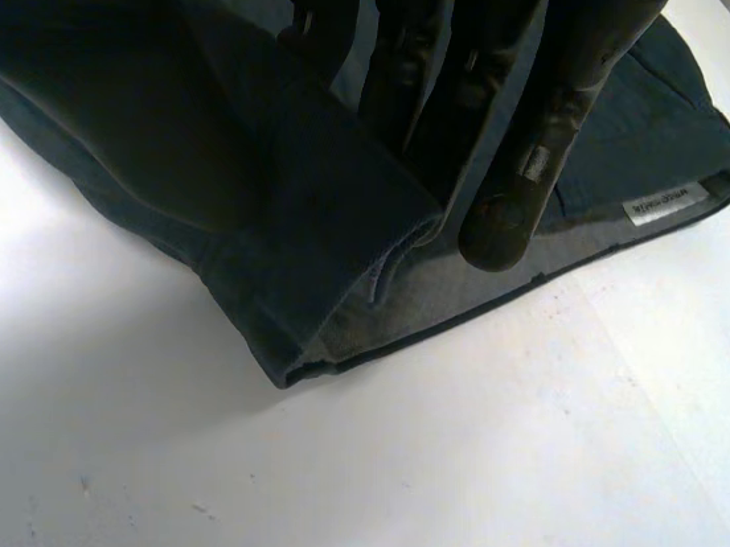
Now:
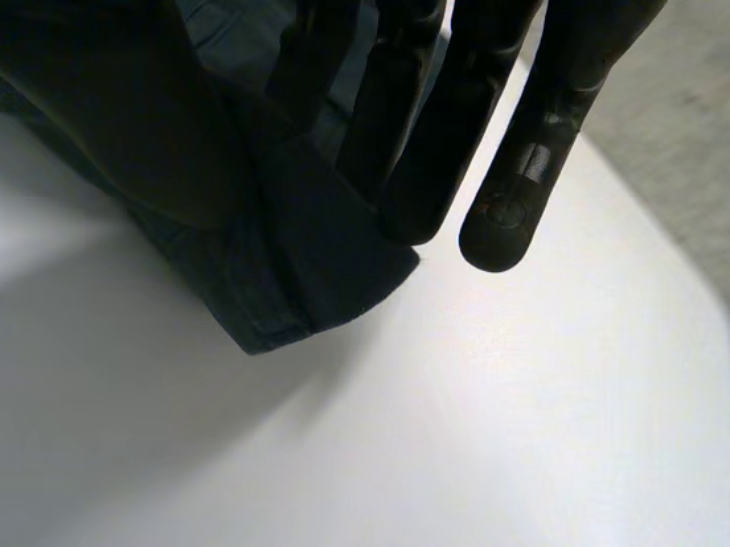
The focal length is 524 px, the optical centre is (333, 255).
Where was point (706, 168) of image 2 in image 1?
out of view
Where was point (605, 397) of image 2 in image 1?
out of view
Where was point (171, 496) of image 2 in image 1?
out of view
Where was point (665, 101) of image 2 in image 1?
out of view
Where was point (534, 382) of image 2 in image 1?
out of view
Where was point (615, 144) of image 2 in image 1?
out of view
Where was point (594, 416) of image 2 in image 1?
out of view
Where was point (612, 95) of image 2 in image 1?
out of view
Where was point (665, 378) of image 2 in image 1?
out of view
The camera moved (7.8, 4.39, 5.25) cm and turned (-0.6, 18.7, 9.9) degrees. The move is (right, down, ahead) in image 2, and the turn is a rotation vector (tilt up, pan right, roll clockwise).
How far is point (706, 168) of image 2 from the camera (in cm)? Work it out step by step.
Match in image 1: out of view, so can't triangulate
Depth ~ 59.5 cm
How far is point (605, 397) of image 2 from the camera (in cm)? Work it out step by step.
Match in image 1: out of view, so can't triangulate
Depth ~ 33.2 cm
